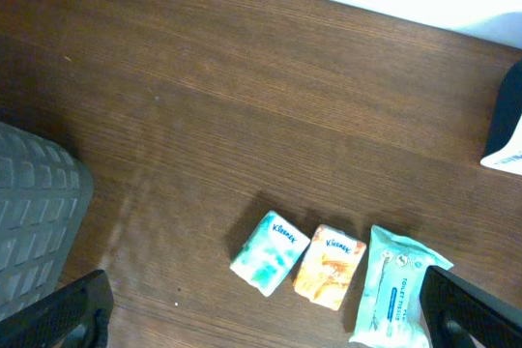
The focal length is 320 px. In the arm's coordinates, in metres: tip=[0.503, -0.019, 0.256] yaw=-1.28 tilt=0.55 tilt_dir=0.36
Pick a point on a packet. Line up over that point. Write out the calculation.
Packet: at (275, 246)
Where the gripper would land: (278, 228)
Offset right in the picture ≈ -0.004 m
Offset up in the picture ≈ -0.019 m
Picture right, in the arm's axes = (cos(yaw), sin(yaw)) = (cos(-1.28), sin(-1.28)) = (0.287, -0.958)
Picture up, in the arm's axes = (-sin(yaw), cos(yaw)) = (0.958, 0.287)
Move = offset right × picture right + offset up × picture up = -0.004 × (0.287, -0.958) + (-0.019) × (0.958, 0.287) = (-0.019, -0.002) m
Target = tip + move = (0.503, -0.019) + (-0.019, -0.002) = (0.484, -0.021) m
Distance to move = √((-0.019)² + (-0.002)²) = 0.019 m
Lined up already (within 0.02 m)? 0.019 < 0.02, so yes
